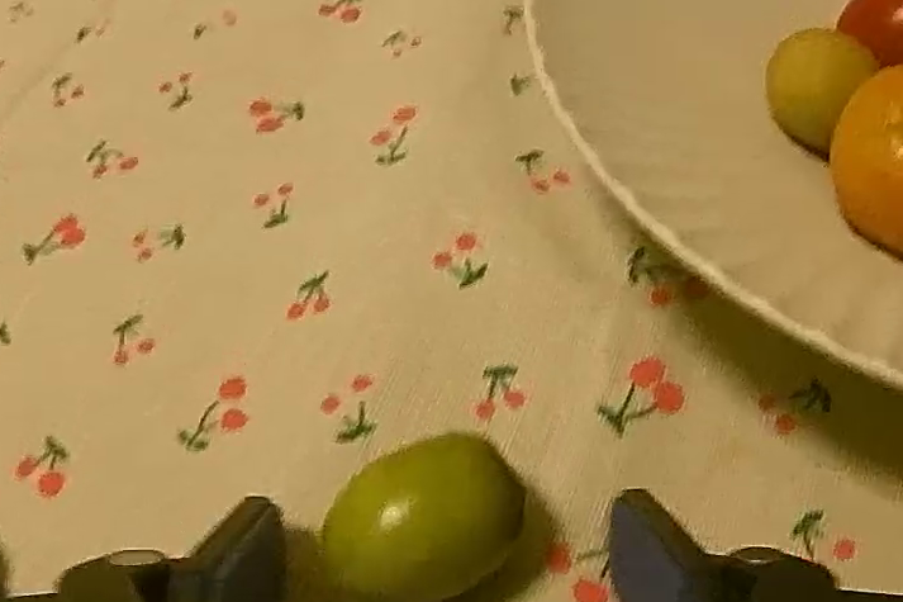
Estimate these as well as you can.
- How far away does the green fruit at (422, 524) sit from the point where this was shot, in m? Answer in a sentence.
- The distance from the camera to the green fruit at (422, 524) is 0.144 m.
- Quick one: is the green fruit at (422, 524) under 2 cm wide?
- no
